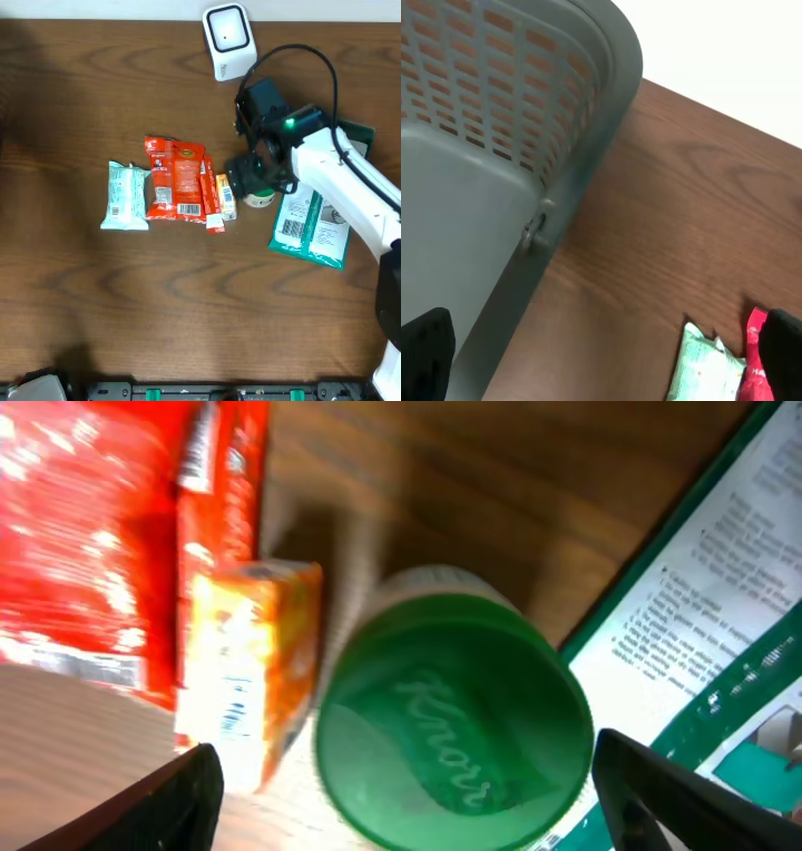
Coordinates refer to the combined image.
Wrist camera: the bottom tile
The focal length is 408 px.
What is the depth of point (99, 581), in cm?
14.3
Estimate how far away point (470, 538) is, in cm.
16.3
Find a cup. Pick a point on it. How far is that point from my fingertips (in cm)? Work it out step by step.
Where the fingertips would meet: pixel (396, 773), depth: about 9.5 cm
Cup: pixel (453, 728), depth: about 9.2 cm
Forward = object depth - fingertip depth = 9.2 - 9.5 = -0.3 cm
Right of the fingertips: about 1.3 cm
Down from the fingertips: about -1.1 cm
Straight-line distance = sqrt(forward^2 + right^2 + down^2) = sqrt((-0.3)^2 + 1.3^2 + (-1.1)^2) = 1.7 cm
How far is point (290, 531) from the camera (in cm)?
16.5
